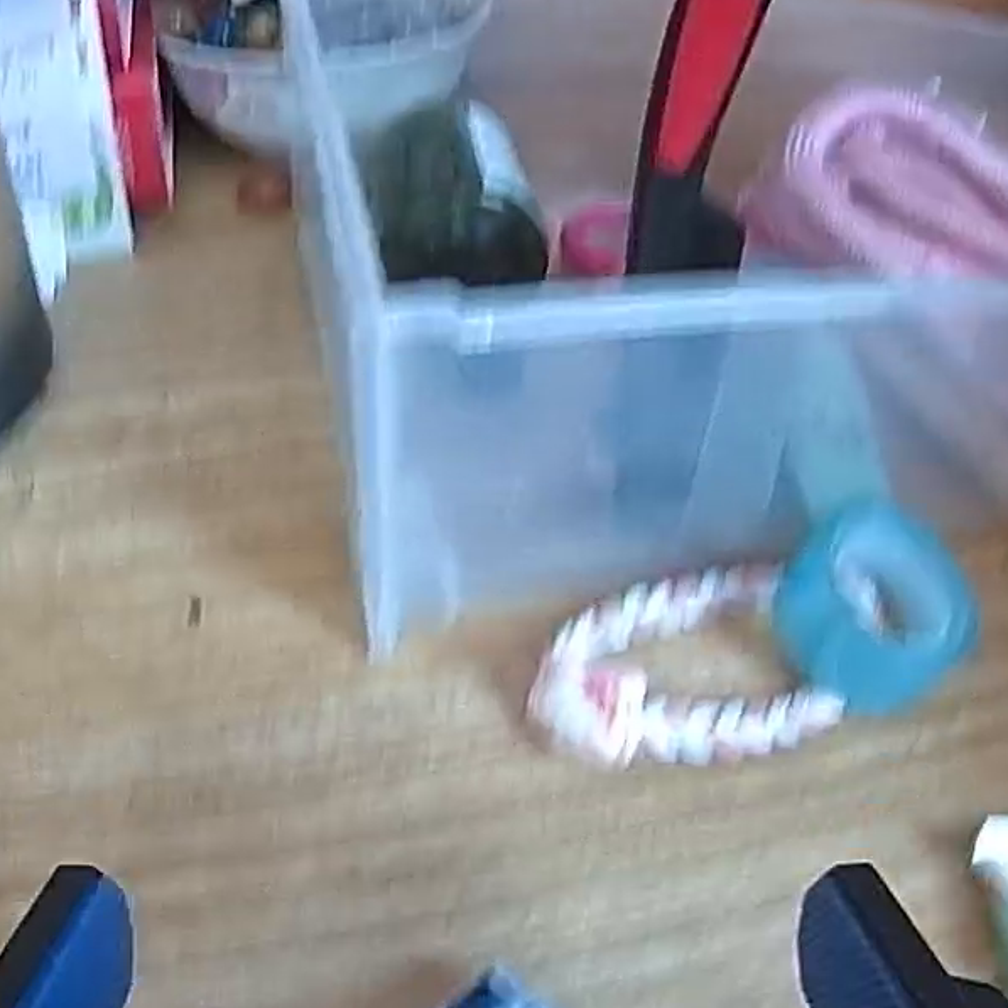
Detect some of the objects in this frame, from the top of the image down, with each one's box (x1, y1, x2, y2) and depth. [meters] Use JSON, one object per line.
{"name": "blue tape roll", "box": [772, 501, 978, 714], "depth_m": 0.198}
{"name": "braided bracelet", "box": [527, 566, 846, 768], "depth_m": 0.179}

